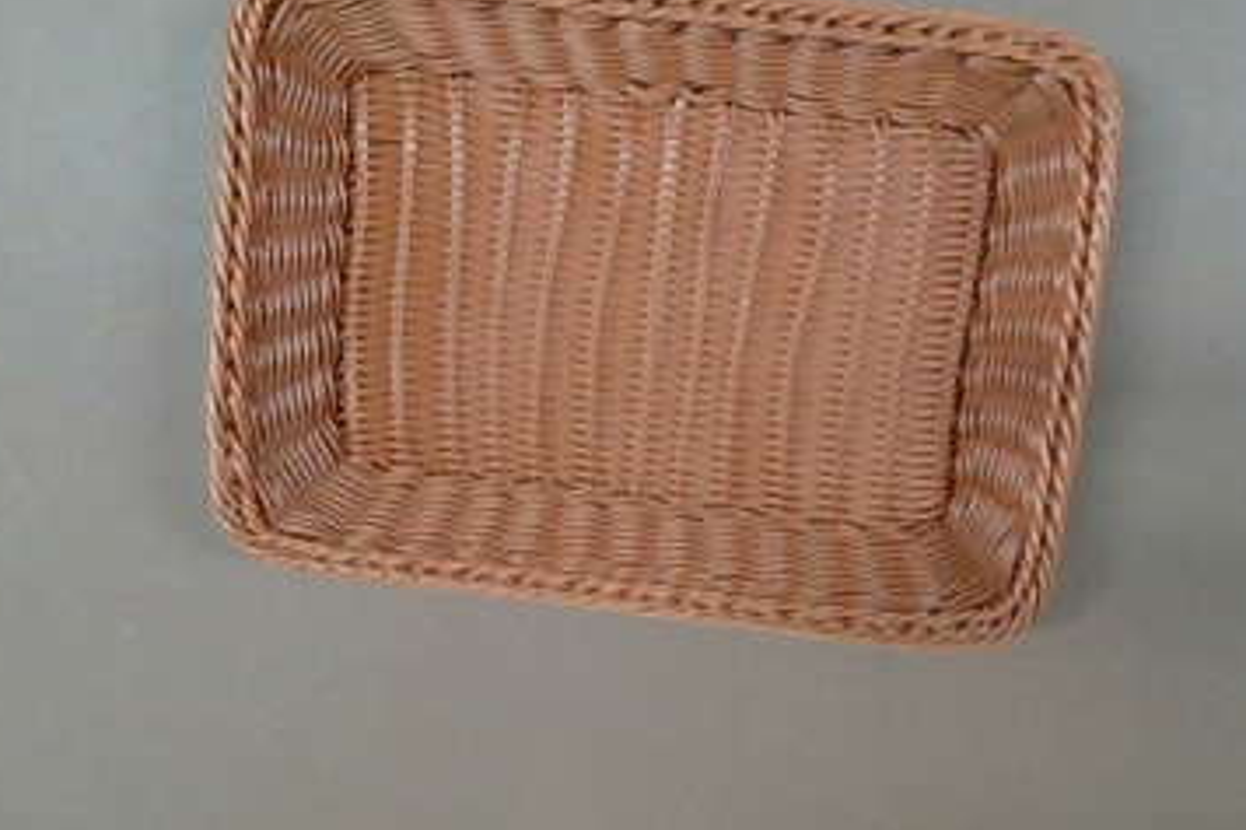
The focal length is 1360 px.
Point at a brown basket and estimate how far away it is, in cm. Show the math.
Position in the image: (642, 292)
Opposite edges: (217, 246), (1089, 347)
Span in the image = sqrt((1089 - 217)**2 + (347 - 246)**2) = 878 px
Actual span ~ 34.3 cm
Distance = focal length * actual span / span in the image = 1360 * 34.3 / 878 = 53.1 cm
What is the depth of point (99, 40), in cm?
58.1
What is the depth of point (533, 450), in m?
0.601
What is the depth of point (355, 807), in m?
0.636
